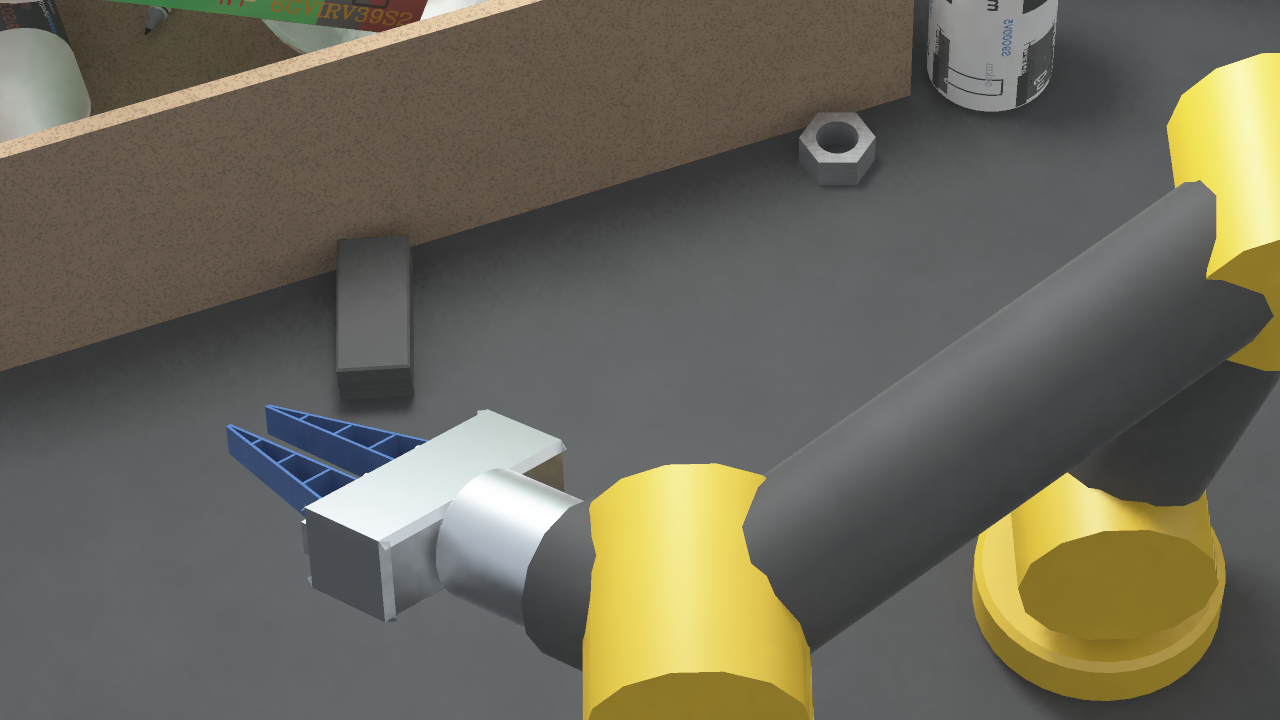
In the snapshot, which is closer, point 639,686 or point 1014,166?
point 639,686

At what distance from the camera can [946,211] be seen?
200.1 cm

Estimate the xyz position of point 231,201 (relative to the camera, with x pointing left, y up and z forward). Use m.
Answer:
(0.226, 0.088, 1.916)

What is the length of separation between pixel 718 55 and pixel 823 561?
21.20 inches

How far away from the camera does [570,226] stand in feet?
6.576

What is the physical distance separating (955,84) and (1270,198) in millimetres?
519

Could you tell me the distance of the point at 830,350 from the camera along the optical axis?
1.942m

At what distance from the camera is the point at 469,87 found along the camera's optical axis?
1.914 meters

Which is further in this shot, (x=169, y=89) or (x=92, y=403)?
(x=169, y=89)

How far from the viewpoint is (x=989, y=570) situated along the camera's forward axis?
1.806m

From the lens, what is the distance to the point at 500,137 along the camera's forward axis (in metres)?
1.955

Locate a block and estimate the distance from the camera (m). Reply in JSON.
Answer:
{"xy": [374, 318], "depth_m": 1.931}

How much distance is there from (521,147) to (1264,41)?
459 mm

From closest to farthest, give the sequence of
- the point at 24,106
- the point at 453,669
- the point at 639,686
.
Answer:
the point at 639,686, the point at 453,669, the point at 24,106

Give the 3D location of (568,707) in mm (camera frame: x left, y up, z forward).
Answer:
(37, -181, 1806)

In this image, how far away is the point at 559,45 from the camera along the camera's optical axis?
6.279ft

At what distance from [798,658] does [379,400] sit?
1.658 ft

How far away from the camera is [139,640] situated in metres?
1.841
